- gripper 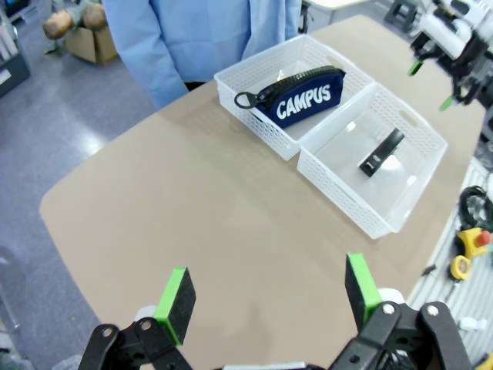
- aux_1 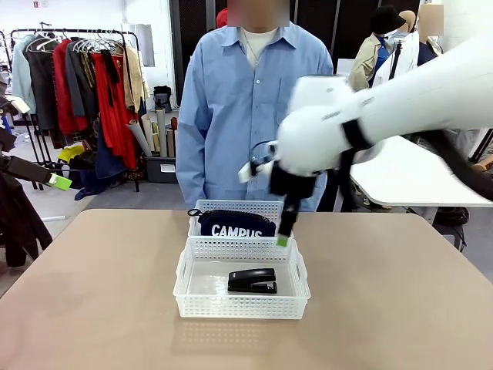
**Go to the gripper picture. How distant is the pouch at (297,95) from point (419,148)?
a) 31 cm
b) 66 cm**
a

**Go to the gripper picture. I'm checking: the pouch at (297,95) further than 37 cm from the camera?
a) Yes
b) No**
a

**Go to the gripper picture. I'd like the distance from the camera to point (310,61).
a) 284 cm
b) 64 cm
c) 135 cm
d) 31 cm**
b

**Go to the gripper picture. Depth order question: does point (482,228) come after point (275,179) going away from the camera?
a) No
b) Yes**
b

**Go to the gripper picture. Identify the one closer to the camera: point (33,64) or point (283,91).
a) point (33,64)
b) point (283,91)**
b

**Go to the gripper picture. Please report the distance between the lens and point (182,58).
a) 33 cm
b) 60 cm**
b

